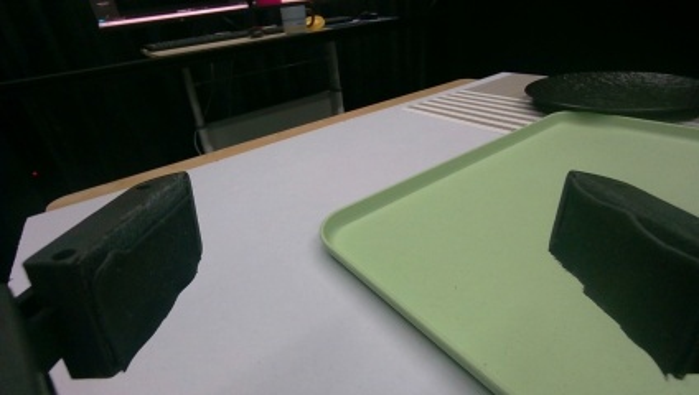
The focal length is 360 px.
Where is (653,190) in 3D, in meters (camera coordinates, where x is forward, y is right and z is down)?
(0.293, 0.251, -0.006)

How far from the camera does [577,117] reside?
0.44 meters

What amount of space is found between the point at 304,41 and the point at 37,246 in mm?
1061

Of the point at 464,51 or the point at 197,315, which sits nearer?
the point at 197,315

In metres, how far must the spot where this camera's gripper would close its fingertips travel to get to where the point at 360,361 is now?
0.11

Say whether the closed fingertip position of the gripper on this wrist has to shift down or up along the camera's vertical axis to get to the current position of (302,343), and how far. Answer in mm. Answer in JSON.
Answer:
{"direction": "down", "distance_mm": 79}

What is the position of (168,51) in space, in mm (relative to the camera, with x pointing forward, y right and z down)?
(1159, -589, -477)

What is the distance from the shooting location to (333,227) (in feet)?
0.94

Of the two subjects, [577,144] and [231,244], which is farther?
[577,144]

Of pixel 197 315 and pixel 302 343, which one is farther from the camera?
pixel 197 315

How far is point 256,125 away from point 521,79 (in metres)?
1.24

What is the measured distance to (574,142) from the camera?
0.39m

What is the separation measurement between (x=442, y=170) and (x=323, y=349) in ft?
0.70

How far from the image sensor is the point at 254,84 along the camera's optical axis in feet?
5.54

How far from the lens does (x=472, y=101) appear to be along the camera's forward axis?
22.92 inches

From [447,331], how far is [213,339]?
13.3 centimetres

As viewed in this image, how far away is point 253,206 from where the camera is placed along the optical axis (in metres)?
0.34

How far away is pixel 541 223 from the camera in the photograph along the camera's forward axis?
0.880 ft

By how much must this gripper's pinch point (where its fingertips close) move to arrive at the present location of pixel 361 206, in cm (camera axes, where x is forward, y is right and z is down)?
(19.2, 0.0, 0.5)

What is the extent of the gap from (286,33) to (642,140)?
3.728ft

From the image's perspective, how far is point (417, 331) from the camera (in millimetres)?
197

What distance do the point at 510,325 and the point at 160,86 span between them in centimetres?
177.0

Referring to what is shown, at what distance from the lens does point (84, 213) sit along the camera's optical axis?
0.38m

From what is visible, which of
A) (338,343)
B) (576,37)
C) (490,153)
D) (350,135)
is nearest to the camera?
(338,343)

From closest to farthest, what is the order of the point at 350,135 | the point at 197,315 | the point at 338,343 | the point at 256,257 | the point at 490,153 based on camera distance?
1. the point at 338,343
2. the point at 197,315
3. the point at 256,257
4. the point at 490,153
5. the point at 350,135

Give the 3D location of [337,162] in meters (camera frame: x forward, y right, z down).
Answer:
(0.419, -0.015, -0.042)

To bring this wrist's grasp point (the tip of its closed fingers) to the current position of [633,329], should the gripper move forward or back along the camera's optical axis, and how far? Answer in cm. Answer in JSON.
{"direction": "back", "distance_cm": 4.1}
